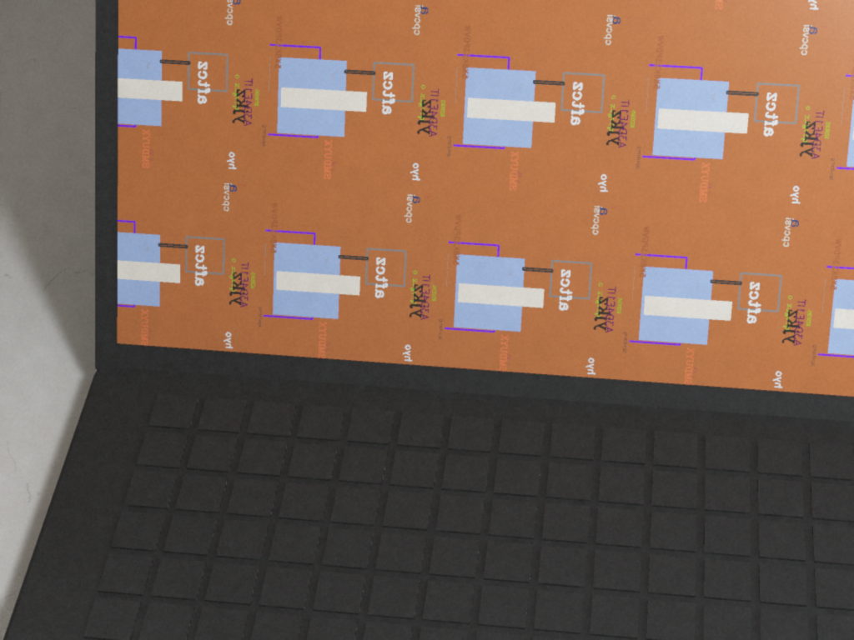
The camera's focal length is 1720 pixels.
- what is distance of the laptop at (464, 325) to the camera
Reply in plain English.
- The image puts the laptop at (464, 325) at a depth of 25.7 in.
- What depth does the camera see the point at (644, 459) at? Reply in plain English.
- The depth of the point at (644, 459) is 24.9 in.
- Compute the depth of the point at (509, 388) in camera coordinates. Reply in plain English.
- The depth of the point at (509, 388) is 25.8 in.
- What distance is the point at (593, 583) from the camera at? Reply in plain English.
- The range from the camera to the point at (593, 583) is 23.4 in.
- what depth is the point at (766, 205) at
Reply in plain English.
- The z-distance from the camera to the point at (766, 205) is 24.7 in.
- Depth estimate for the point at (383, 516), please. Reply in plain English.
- Seen from the camera, the point at (383, 516) lies at a depth of 24.3 in.
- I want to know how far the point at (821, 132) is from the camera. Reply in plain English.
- The depth of the point at (821, 132) is 24.4 in.
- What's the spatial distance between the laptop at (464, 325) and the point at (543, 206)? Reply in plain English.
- The laptop at (464, 325) and the point at (543, 206) sit about 2.2 in from each other.
